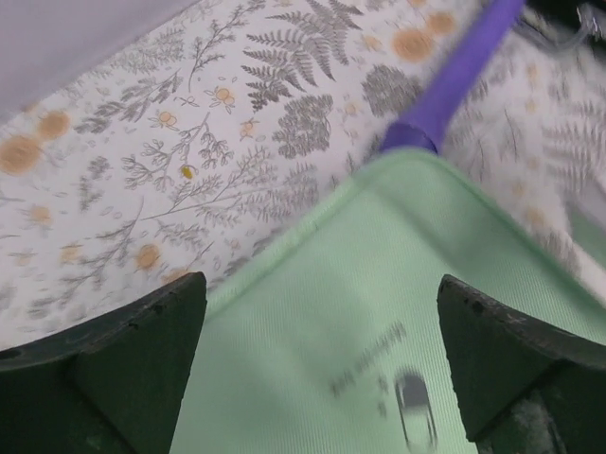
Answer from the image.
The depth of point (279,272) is 24.3 cm.
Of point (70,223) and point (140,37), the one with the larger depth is point (140,37).
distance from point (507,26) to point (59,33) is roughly 40.6 cm
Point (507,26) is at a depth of 36.5 cm.
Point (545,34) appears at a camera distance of 39.5 cm.
